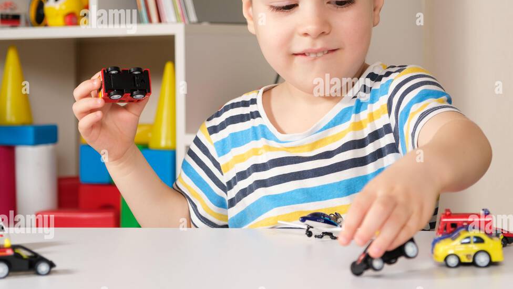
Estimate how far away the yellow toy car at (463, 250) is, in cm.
46.8
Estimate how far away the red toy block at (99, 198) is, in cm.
166.4
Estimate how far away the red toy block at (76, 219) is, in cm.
156.8
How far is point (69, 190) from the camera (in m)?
1.806
